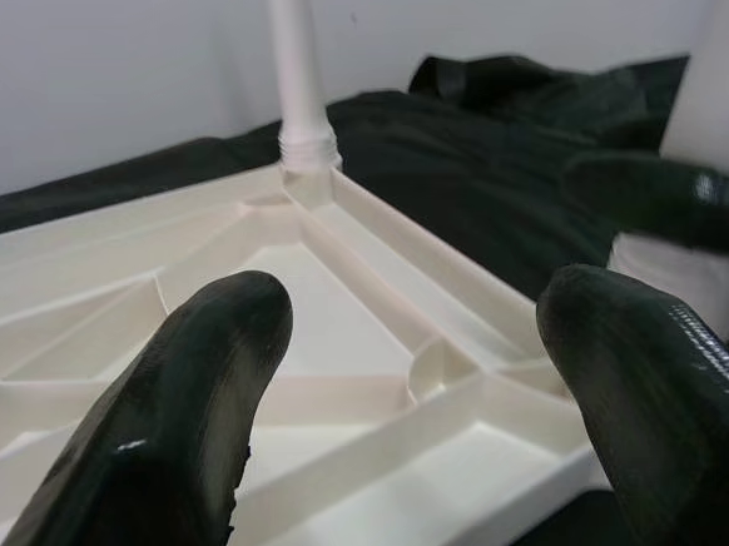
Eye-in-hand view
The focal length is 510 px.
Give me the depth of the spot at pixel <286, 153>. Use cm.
40.5 centimetres
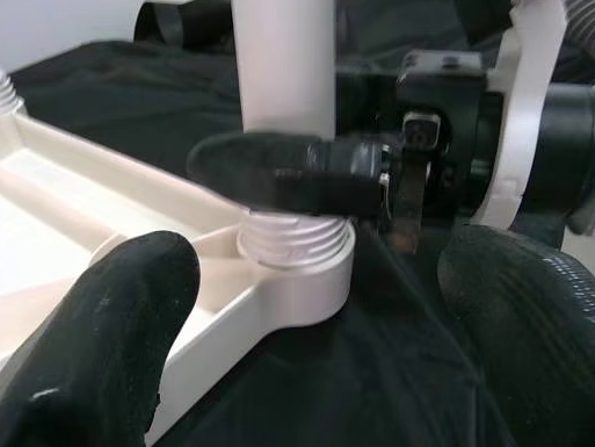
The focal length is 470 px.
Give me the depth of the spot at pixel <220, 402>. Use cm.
18.4 centimetres
